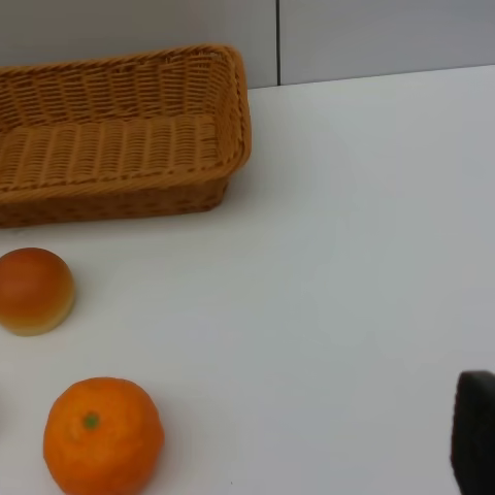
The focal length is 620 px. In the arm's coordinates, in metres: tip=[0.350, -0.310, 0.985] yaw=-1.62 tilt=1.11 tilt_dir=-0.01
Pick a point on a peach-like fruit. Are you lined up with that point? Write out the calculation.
Peach-like fruit: pixel (29, 290)
Spot straight below the gripper: below the picture
Gap right in the picture ≈ -0.146 m
Gap up in the picture ≈ 0.219 m
Picture right, in the arm's axes = (cos(yaw), sin(yaw)) = (cos(-1.62), sin(-1.62)) = (-0.049, -0.999)
Picture up, in the arm's axes = (-sin(yaw), cos(yaw)) = (0.999, -0.049)
Move = gap right · picture right + gap up · picture up = -0.146 · (-0.049, -0.999) + 0.219 · (0.999, -0.049) = (0.226, 0.135) m
New position = tip + move = (0.350, -0.310) + (0.226, 0.135) = (0.576, -0.175) m
Distance to move = √(0.226² + 0.135²) = 0.263 m
Lined up (within 0.02 m)? 0.263 ≥ 0.02, so no
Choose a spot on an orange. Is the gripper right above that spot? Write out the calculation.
Orange: pixel (102, 435)
Spot straight below the gripper: below the picture
Gap right in the picture ≈ -0.078 m
Gap up in the picture ≈ 0.099 m
Picture right, in the arm's axes = (cos(yaw), sin(yaw)) = (cos(-1.62), sin(-1.62)) = (-0.049, -0.999)
Picture up, in the arm's axes = (-sin(yaw), cos(yaw)) = (0.999, -0.049)
Move = gap right · picture right + gap up · picture up = -0.078 · (-0.049, -0.999) + 0.099 · (0.999, -0.049) = (0.103, 0.073) m
New position = tip + move = (0.350, -0.310) + (0.103, 0.073) = (0.453, -0.237) m
Distance to move = √(0.103² + 0.073²) = 0.126 m
Lined up (within 0.02 m)? 0.126 ≥ 0.02, so no
